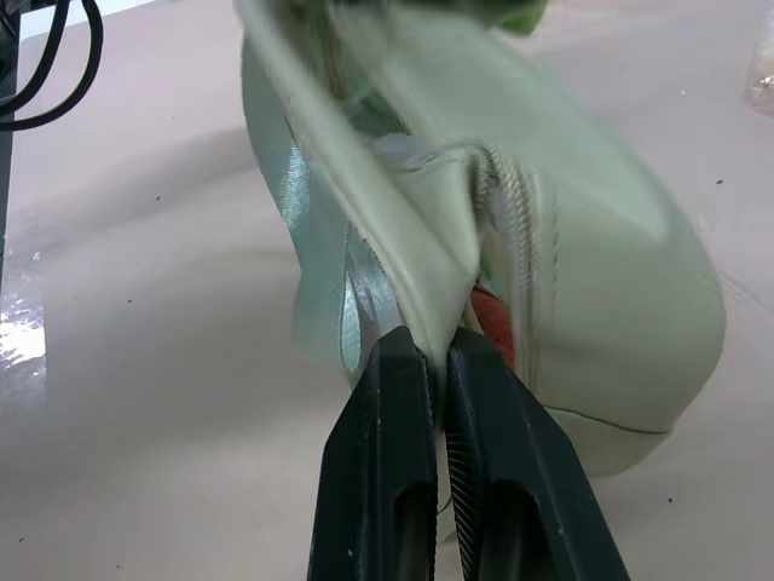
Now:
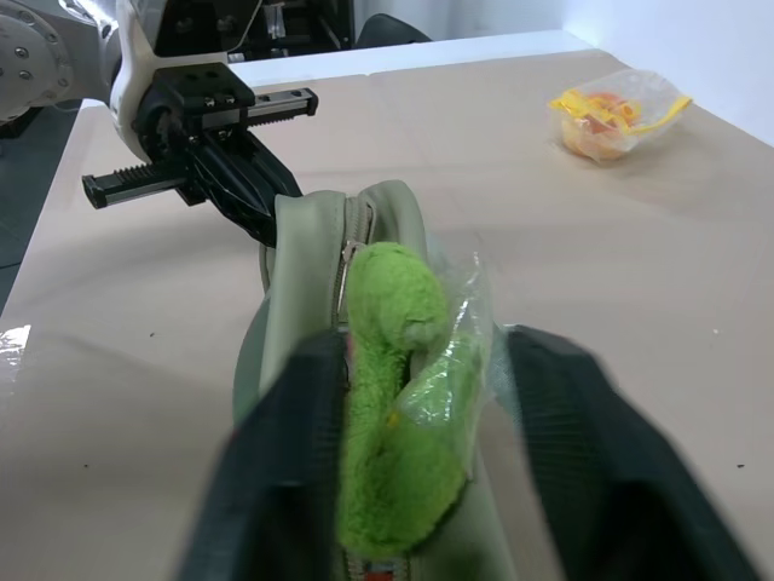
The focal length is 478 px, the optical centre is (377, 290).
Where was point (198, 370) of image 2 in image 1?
[211, 212]
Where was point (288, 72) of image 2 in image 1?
out of view
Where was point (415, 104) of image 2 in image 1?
out of view
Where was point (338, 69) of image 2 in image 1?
out of view
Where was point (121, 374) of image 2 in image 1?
[139, 230]
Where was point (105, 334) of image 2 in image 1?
[113, 205]
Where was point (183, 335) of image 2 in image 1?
[187, 190]
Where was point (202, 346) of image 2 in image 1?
[208, 194]
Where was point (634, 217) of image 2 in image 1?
[589, 22]
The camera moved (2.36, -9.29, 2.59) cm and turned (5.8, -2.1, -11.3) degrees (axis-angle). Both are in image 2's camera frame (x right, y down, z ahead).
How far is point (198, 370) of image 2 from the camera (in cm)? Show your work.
Same point in image 1: (211, 212)
Lens distortion: small
Corrected for the turn = (211, 212) rotated by (-5.8, 2.1, 11.3) degrees = (246, 233)
Parallax in y = 233 - 370 = -137 px
Pixels from centre = 233 - 290 = -57 px
Depth = (focal length · move down - pixels from centre · move ahead) / parallax = (478 · (-9.29) - (-57) · 2.59) / (-137) = (-4440.62 - (-147.63)) / (-137) = -4292.99 / (-137) = 31.3 cm
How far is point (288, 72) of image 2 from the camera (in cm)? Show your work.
Same point in image 1: out of view, so can't triangulate
Estimated depth ≈ 67.9 cm
